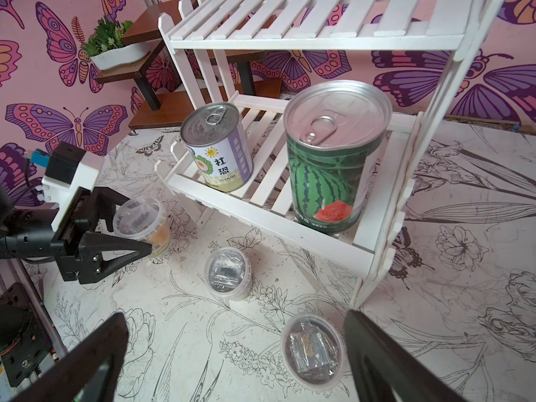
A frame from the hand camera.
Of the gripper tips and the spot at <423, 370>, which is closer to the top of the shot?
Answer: the gripper tips
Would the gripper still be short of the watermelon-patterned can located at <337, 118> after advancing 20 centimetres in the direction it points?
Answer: no
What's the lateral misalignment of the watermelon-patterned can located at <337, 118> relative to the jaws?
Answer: 7.5 centimetres to the right
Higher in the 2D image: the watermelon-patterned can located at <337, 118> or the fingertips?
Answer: the watermelon-patterned can located at <337, 118>
